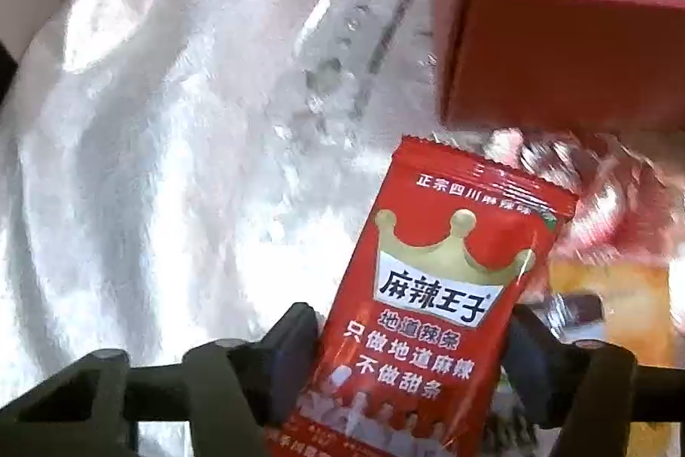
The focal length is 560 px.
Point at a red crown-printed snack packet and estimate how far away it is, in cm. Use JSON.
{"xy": [397, 395], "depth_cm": 14.1}
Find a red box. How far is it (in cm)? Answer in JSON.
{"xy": [527, 52], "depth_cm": 16.1}
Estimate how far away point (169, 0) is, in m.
0.216
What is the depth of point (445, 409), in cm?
13.8
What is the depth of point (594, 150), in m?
0.198
